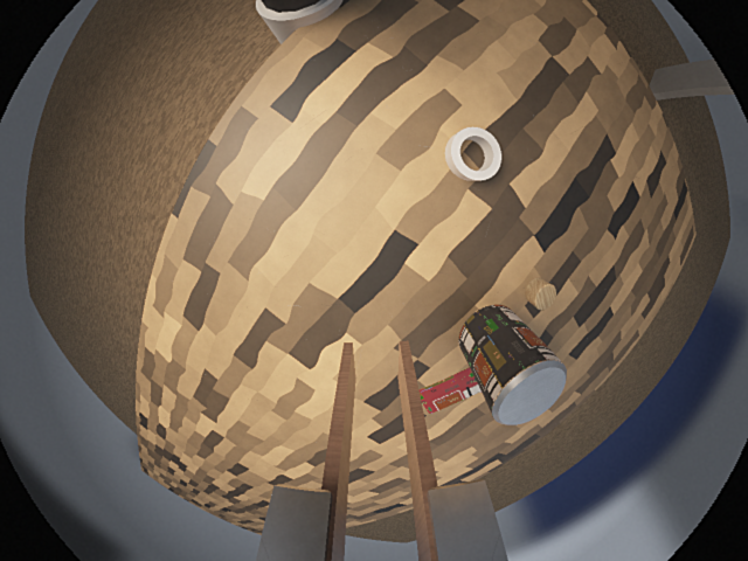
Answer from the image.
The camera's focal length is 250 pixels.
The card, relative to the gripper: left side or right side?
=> right
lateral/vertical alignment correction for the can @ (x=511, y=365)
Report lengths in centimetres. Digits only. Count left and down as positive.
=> -10.5, +4.6
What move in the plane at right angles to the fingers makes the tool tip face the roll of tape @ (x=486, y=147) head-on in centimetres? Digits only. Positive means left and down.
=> -10.1, -11.8
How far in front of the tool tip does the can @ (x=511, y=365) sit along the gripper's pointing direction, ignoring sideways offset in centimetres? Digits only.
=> 4.1
